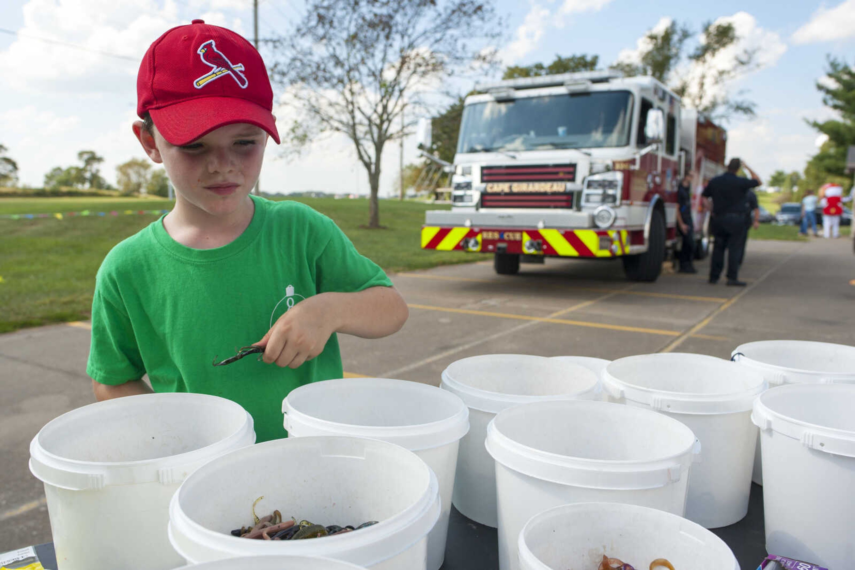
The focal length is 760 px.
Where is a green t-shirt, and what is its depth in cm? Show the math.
Location: (222, 307)
Edges: (91, 345), (374, 263)
Apparent span = √((374 - 91)² + (345 - 263)²) = 295 px
Real span ≈ 42.3 cm
Depth = focal length × real span / apparent span = 760 × 42.3 / 295 = 109.0 cm
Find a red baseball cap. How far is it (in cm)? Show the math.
Location: (203, 83)
Edges: (137, 76), (272, 91)
Apparent span = √((272 - 137)² + (91 - 76)²) = 136 px
Real span ≈ 17.2 cm
Depth = focal length × real span / apparent span = 760 × 17.2 / 136 = 96.1 cm
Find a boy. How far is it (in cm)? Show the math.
Location: (226, 249)
Edges: (192, 23), (257, 440)
Apparent span = √((257 - 192)² + (440 - 23)²) = 422 px
Real span ≈ 60.1 cm
Depth = focal length × real span / apparent span = 760 × 60.1 / 422 = 108.2 cm
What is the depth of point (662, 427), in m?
0.928
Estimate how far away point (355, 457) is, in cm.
82.9
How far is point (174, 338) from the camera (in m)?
1.081
